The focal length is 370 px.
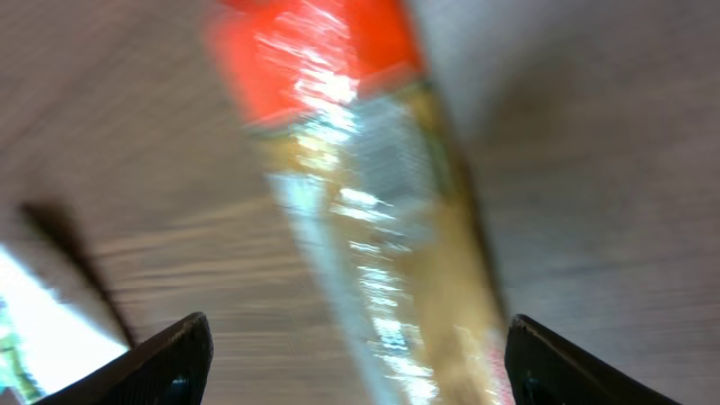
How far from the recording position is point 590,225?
15.9cm

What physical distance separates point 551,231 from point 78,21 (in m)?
0.27

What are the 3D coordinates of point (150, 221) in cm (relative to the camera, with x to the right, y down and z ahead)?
(-13.4, 1.3, 23.6)

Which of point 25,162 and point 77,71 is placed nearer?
point 77,71

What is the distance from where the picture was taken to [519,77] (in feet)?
0.48

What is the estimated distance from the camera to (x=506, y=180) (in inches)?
6.37

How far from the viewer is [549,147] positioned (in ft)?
0.50

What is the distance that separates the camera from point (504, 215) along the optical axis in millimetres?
168

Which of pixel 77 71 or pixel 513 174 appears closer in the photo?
pixel 513 174

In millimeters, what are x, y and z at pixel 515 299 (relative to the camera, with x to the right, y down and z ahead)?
(80, 50, 182)

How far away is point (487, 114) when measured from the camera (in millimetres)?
154

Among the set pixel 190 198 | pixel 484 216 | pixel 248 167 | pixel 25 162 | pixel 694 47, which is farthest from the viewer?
pixel 25 162

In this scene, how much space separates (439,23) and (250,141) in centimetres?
10.8

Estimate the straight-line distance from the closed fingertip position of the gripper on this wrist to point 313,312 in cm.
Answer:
13.7

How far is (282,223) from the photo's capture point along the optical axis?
0.676 ft

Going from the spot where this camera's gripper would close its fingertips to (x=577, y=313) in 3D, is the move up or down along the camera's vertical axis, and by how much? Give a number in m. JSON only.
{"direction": "down", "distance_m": 0.020}

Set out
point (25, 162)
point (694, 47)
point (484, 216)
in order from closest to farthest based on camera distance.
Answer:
point (694, 47)
point (484, 216)
point (25, 162)

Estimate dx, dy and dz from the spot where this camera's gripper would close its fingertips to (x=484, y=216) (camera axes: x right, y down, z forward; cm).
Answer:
(6.0, -2.8, 7.6)

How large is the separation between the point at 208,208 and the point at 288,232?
52 mm

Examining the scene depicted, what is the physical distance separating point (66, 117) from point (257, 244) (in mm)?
143

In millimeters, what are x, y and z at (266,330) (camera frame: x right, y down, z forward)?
(-61, 86, 243)

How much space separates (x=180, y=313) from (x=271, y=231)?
4.47 inches

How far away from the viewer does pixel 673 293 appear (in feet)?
0.52

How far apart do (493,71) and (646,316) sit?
0.13 meters

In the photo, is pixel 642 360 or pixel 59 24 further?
pixel 59 24

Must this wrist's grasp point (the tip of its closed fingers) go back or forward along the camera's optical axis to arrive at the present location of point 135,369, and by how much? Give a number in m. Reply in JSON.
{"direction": "back", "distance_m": 0.030}

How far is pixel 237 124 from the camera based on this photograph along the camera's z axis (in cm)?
19.1
